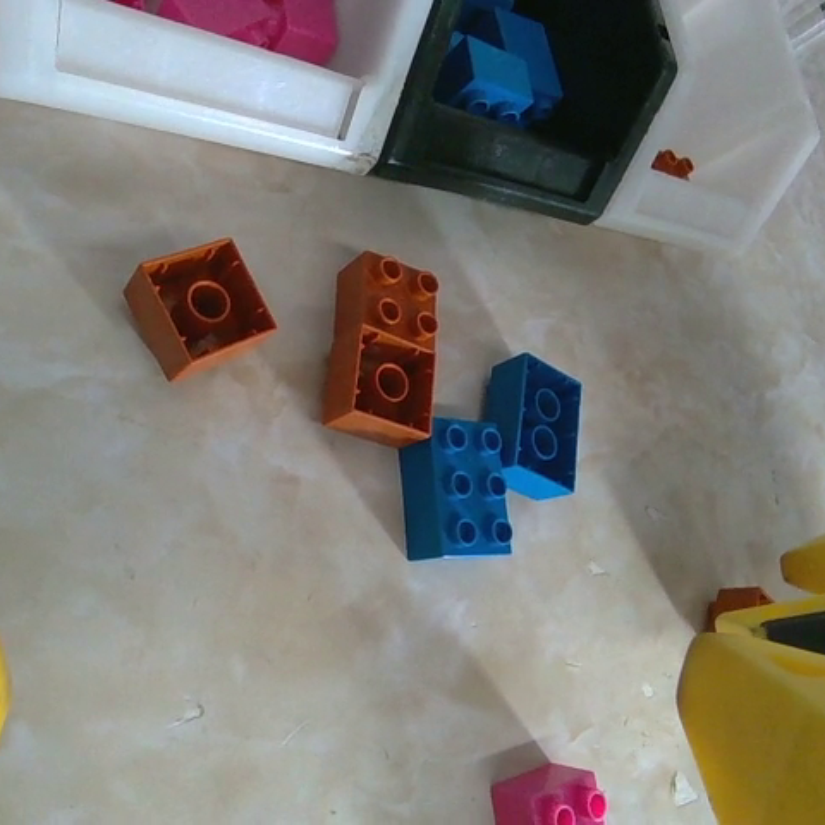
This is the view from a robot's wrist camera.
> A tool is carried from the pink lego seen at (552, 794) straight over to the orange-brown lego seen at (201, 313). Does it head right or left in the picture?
left
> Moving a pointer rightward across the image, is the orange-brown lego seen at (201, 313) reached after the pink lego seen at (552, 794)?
no
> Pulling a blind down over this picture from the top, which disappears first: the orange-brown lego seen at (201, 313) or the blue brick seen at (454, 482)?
the orange-brown lego
